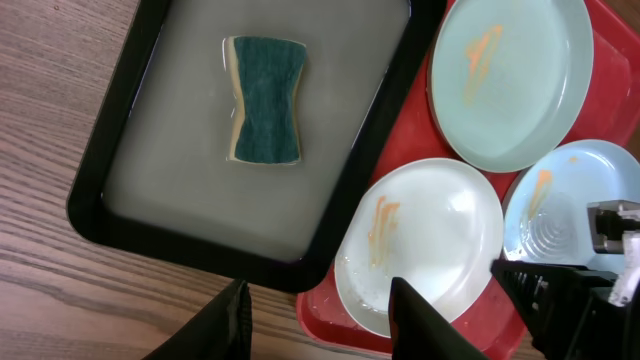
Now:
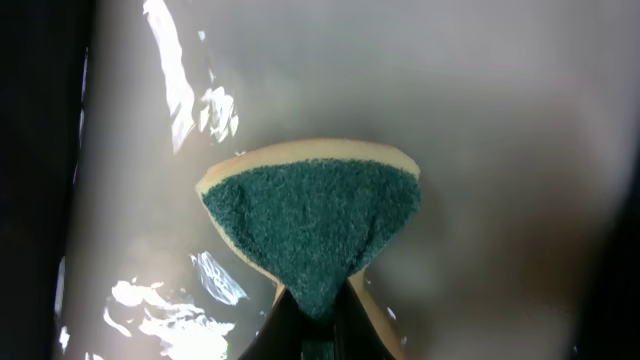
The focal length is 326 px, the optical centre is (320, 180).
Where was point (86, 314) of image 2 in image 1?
[147, 100]
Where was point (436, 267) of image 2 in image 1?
[311, 109]
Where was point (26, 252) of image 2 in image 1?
[139, 56]
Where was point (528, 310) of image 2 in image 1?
[342, 134]
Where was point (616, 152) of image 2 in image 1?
[380, 78]
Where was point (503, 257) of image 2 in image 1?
[336, 110]
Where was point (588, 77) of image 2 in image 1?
[375, 48]
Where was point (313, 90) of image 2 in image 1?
[275, 22]
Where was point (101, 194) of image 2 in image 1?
[168, 42]
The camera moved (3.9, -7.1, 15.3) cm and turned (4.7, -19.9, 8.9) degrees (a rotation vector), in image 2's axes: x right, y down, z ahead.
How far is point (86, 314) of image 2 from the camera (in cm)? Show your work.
Same point in image 1: (147, 100)
Lens distortion: small
Corrected for the turn = (147, 100) rotated by (-4.7, 19.9, -8.9) degrees = (268, 151)
Disparity in x = 268 - 86 = 182 px
Pixels from centre = 268 - 320 = -52 px
Depth = (focal length * move right - pixels from centre * move ahead) / disparity = (326 * 3.9 - (-52) * 15.3) / 182 = (1271.4 - (-795.6)) / 182 = 2067 / 182 = 11.4 cm
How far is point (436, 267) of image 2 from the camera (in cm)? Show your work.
Same point in image 1: (311, 109)
Lens distortion: small
Corrected for the turn = (311, 109) rotated by (-4.7, 19.9, -8.9) degrees = (417, 127)
Disparity in y = 127 - 267 = -140 px
Pixels from centre = 127 - 180 = -53 px
Depth = (focal length * move down - pixels from centre * move ahead) / disparity = (326 * (-7.1) - (-53) * 15.3) / (-140) = (-2314.6 - (-810.9)) / (-140) = -1503.7 / (-140) = 10.7 cm
